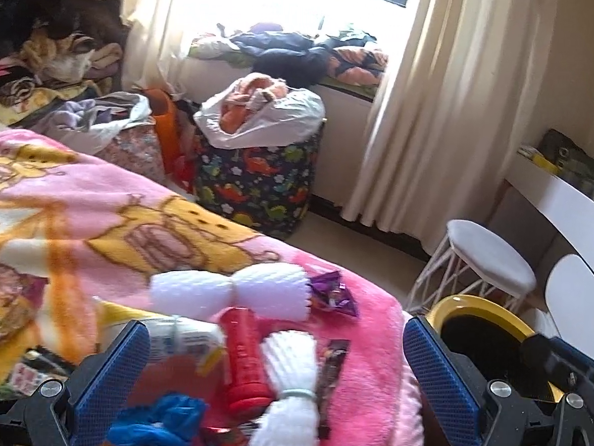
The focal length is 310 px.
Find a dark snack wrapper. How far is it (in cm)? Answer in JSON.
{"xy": [334, 372], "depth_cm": 21.7}
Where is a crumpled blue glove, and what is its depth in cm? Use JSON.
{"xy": [167, 433], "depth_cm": 14.6}
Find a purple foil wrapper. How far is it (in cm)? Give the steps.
Pixel: (331, 295)
Opposite edges: (331, 271), (334, 312)
Size in pixels = sqrt((334 - 331)**2 + (312 - 271)**2) = 41 px
True size ~ 4.4 cm
Distance from the camera = focal length * true size / size in pixels = 310 * 4.4 / 41 = 33.3 cm
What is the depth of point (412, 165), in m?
1.216
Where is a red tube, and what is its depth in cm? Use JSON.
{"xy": [245, 363], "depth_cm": 21.8}
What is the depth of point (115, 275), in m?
0.283
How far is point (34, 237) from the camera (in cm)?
29.1
